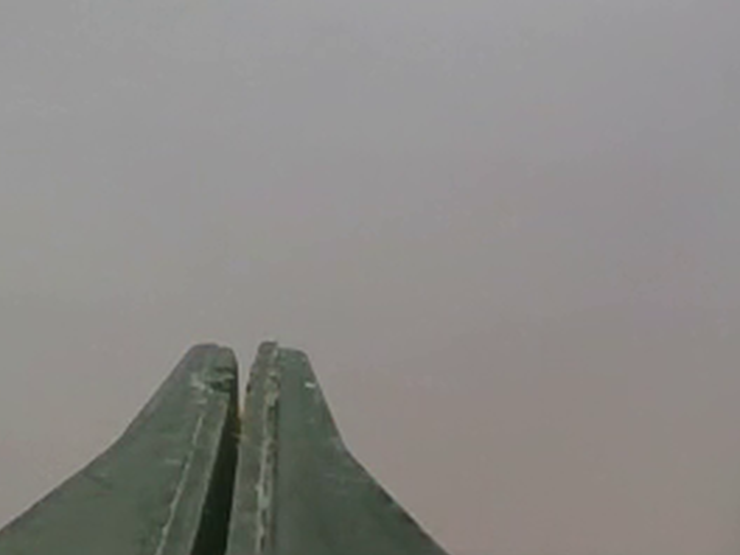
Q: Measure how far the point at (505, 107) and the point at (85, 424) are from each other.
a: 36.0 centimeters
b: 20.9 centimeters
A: a
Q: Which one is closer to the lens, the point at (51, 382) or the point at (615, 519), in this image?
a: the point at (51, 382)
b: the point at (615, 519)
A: a
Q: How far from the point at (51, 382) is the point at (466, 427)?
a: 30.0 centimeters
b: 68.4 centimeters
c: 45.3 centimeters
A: a
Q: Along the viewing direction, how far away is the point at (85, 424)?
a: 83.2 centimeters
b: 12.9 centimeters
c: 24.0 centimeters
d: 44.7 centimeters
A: a
